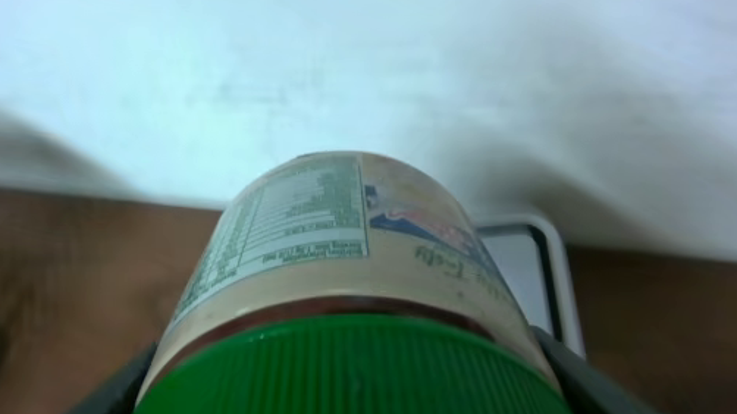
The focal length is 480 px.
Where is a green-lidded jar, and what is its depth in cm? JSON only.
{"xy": [333, 391], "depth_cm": 5.1}
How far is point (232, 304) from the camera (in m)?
0.067
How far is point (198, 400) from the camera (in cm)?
5.6
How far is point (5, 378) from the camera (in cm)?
40.8
